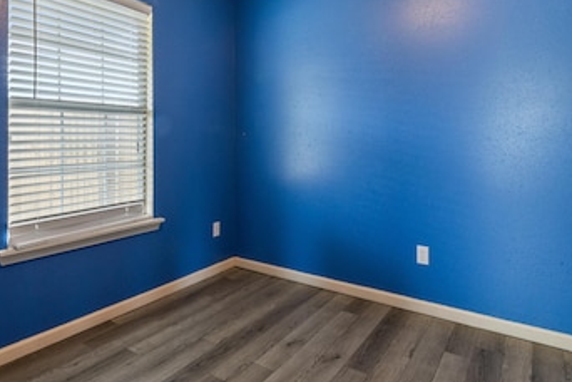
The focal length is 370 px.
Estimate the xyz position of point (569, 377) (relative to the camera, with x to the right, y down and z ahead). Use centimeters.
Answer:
(134, 87, 207)

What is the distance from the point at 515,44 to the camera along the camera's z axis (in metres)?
2.23

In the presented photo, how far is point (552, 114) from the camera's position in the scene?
2197mm

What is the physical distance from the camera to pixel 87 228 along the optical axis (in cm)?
226

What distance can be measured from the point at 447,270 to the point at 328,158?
110cm

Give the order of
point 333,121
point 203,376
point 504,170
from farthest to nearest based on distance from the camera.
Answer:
point 333,121 > point 504,170 > point 203,376

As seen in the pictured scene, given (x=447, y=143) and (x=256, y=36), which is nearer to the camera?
(x=447, y=143)

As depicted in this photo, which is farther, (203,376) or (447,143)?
(447,143)

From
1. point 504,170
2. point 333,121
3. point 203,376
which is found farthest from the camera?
point 333,121

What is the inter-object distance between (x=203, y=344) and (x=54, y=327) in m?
0.86

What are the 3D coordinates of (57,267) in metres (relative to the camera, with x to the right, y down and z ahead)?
(-1.34, 0.42, 2.12)

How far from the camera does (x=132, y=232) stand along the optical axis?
253cm

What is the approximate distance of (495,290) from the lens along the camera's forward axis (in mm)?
2477

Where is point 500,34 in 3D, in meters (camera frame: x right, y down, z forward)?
(1.26, -0.95, 2.26)

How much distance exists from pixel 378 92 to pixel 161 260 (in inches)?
79.0

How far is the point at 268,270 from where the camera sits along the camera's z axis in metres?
3.37

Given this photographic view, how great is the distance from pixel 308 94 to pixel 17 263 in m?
2.26

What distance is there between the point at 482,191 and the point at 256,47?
2.08m

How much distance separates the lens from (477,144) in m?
2.41

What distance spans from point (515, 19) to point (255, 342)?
2409mm

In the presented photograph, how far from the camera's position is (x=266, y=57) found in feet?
10.3

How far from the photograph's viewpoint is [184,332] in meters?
2.33

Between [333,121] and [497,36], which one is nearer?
[497,36]
